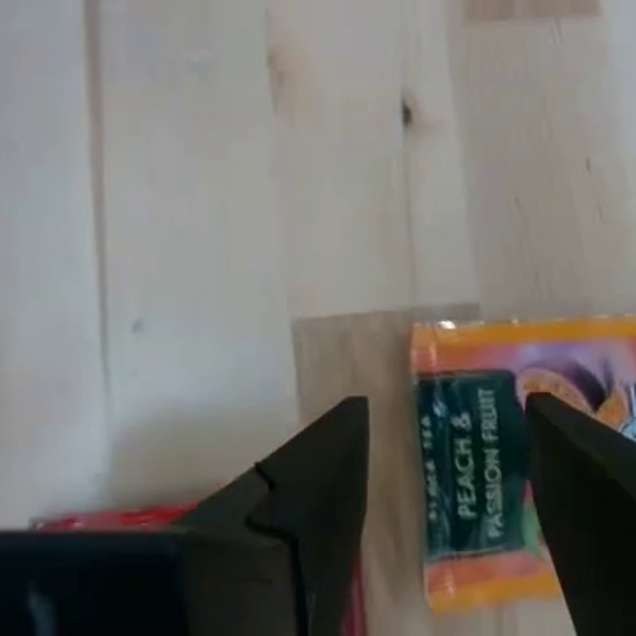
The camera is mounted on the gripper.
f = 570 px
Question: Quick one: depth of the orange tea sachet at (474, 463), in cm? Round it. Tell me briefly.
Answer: From the viewpoint of this photo, the orange tea sachet at (474, 463) is 14 centimeters away.

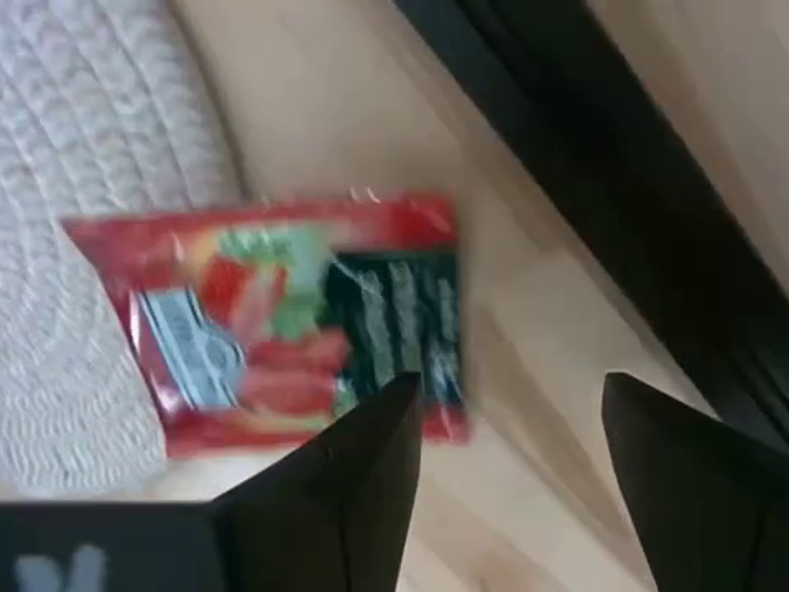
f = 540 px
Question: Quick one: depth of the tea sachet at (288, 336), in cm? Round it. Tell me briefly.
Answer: From the viewpoint of this photo, the tea sachet at (288, 336) is 11 centimeters away.

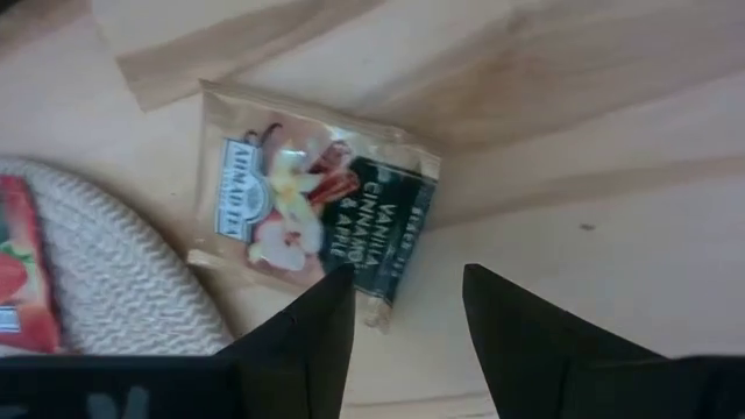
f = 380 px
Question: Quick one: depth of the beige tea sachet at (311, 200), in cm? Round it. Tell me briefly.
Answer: From the viewpoint of this photo, the beige tea sachet at (311, 200) is 12 centimeters away.

